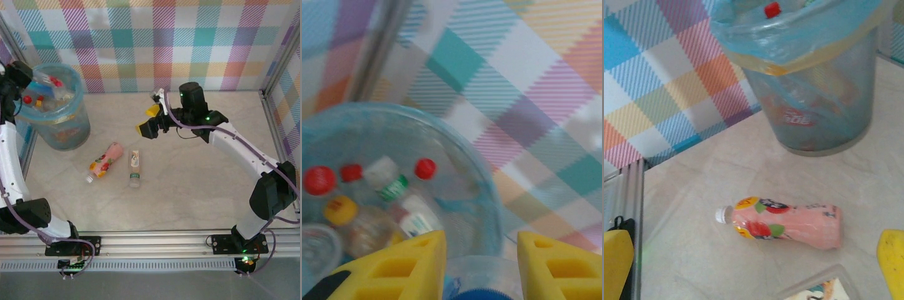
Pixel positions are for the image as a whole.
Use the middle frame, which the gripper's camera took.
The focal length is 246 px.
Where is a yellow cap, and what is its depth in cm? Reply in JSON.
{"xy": [339, 209], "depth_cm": 27.3}
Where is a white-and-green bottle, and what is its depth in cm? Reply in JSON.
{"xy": [389, 184], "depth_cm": 30.6}
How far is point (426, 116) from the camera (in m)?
0.343
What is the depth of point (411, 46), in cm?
44.8
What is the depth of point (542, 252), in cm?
7.2
